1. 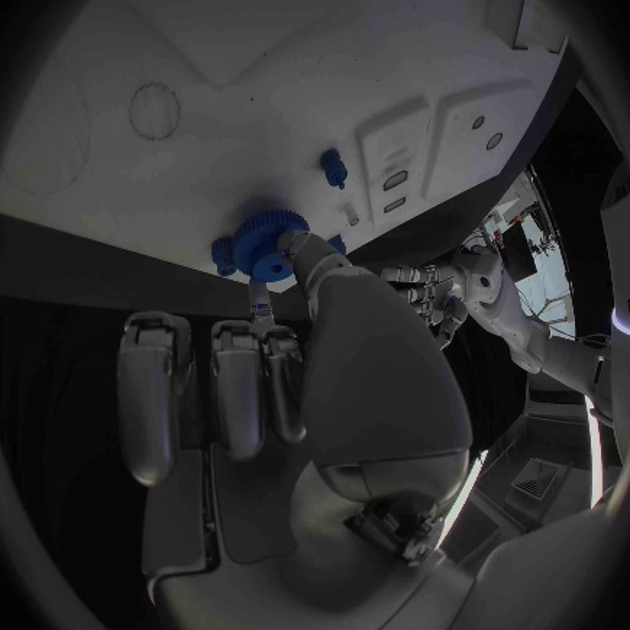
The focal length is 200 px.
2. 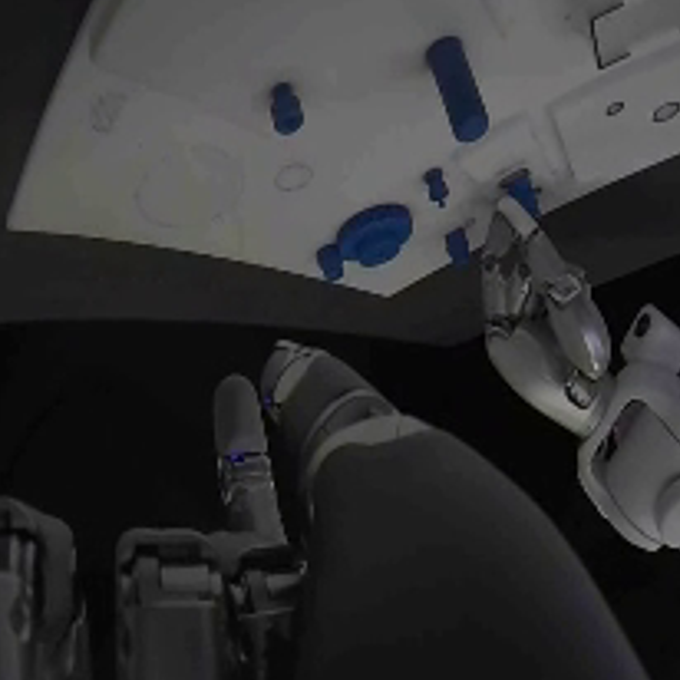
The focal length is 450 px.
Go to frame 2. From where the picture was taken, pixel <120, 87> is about 17 cm away.
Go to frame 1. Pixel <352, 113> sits 9 cm from the camera.
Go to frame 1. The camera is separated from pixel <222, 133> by 7 cm.
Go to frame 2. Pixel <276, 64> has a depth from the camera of 18 cm.
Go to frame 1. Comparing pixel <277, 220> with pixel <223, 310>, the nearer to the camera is pixel <277, 220>.
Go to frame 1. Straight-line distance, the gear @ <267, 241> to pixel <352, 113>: 9 cm.
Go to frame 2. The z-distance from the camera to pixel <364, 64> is 19 cm.
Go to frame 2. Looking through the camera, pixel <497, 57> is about 20 cm away.
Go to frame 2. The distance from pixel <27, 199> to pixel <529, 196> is 33 cm.
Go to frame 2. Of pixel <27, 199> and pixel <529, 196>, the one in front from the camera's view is pixel <27, 199>.
